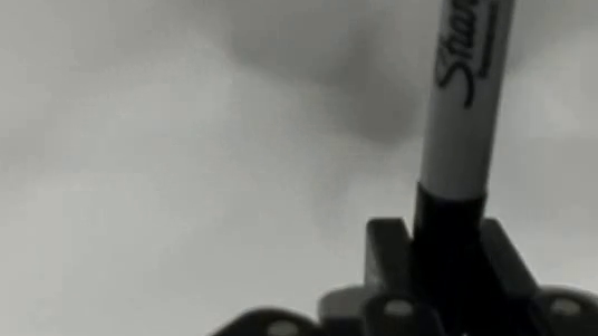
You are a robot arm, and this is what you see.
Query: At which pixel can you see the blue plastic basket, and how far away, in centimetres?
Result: can't see any blue plastic basket
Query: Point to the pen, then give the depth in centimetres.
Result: column 476, row 2, 13.7 centimeters
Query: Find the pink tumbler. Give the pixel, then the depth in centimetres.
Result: pink tumbler not found
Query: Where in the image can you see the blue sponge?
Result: not in the image
